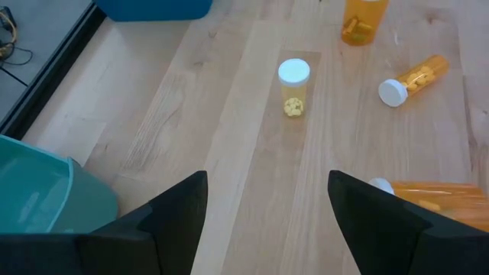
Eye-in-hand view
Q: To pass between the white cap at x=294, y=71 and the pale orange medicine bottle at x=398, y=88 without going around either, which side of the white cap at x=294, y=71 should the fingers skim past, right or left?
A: Right
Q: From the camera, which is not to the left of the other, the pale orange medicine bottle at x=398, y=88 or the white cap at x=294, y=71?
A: The pale orange medicine bottle
